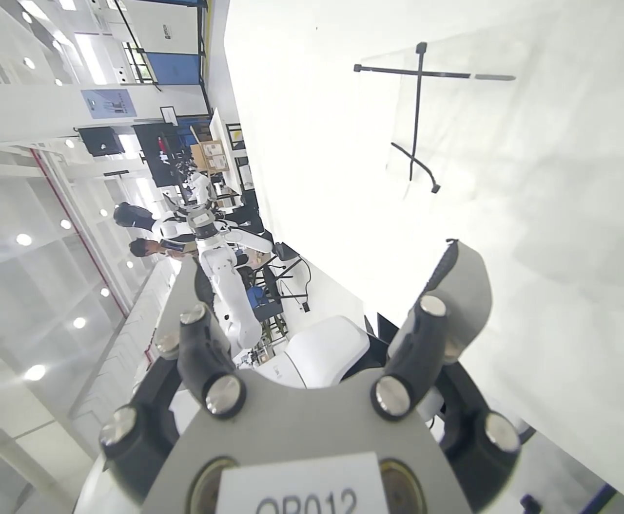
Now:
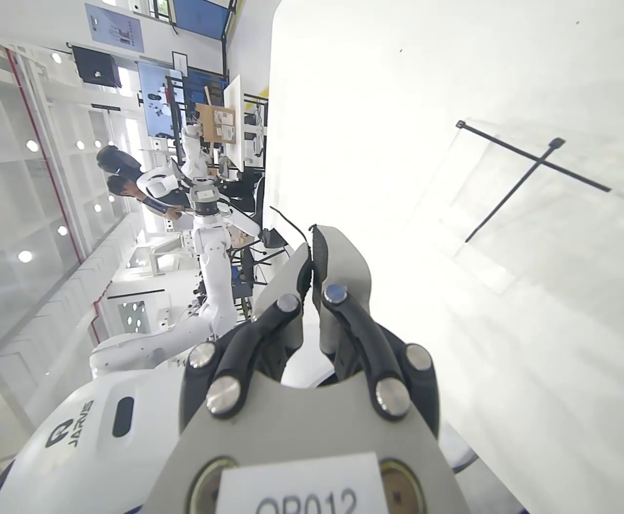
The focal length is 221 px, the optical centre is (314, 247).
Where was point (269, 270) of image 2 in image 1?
[293, 283]
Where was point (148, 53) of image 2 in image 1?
[140, 115]
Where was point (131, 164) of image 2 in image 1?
[144, 214]
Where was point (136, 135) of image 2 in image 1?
[148, 190]
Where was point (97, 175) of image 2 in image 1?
[122, 235]
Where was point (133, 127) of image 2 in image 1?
[143, 184]
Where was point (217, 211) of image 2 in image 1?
[216, 232]
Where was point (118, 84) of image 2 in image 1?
[121, 150]
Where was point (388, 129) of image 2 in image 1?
[325, 102]
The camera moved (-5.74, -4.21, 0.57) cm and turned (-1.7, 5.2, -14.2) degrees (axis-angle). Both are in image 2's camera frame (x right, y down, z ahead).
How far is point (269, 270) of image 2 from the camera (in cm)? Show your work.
Match in image 1: (293, 283)
Lens distortion: small
With the camera's turn undone = (293, 283) rotated by (1.7, -5.2, 14.2) degrees = (265, 268)
Shift in x = 265 - 269 = -4 px, too small to triangulate
Depth ≈ 358.9 cm
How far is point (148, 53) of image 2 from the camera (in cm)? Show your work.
Match in image 1: (140, 115)
Lens distortion: small
With the camera's turn undone = (140, 115) rotated by (1.7, -5.2, 14.2) degrees = (144, 50)
Shift in x = 144 - 148 = -4 px, too small to triangulate
Depth ≈ 420.7 cm
